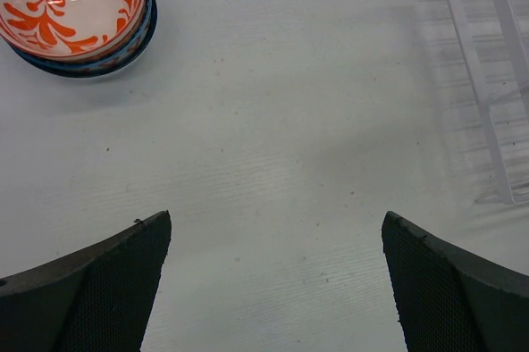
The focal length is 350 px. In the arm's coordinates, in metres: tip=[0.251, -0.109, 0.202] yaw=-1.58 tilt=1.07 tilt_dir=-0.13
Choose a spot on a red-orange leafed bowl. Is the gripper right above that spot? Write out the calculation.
Red-orange leafed bowl: pixel (66, 10)
Where the gripper would land: (237, 246)
Gap right in the picture ≈ -0.156 m
Gap up in the picture ≈ 0.196 m
Picture right, in the arm's axes = (cos(yaw), sin(yaw)) = (cos(-1.58), sin(-1.58)) = (-0.009, -1.000)
Picture up, in the arm's axes = (-sin(yaw), cos(yaw)) = (1.000, -0.009)
Move = gap right * picture right + gap up * picture up = -0.156 * (-0.009, -1.000) + 0.196 * (1.000, -0.009) = (0.197, 0.154) m
Target = tip + move = (0.251, -0.109) + (0.197, 0.154) = (0.448, 0.045) m
Distance to move = sqrt(0.197^2 + 0.154^2) = 0.250 m
Lined up (within 0.02 m)? 0.250 >= 0.02, so no
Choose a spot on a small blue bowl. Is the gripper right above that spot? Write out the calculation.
Small blue bowl: pixel (116, 61)
Where the gripper would land: (237, 246)
Gap right in the picture ≈ -0.106 m
Gap up in the picture ≈ 0.142 m
Picture right, in the arm's axes = (cos(yaw), sin(yaw)) = (cos(-1.58), sin(-1.58)) = (-0.009, -1.000)
Picture up, in the arm's axes = (-sin(yaw), cos(yaw)) = (1.000, -0.009)
Move = gap right * picture right + gap up * picture up = -0.106 * (-0.009, -1.000) + 0.142 * (1.000, -0.009) = (0.143, 0.105) m
Target = tip + move = (0.251, -0.109) + (0.143, 0.105) = (0.394, -0.004) m
Distance to move = sqrt(0.143^2 + 0.105^2) = 0.177 m
Lined up (within 0.02 m)? 0.177 >= 0.02, so no
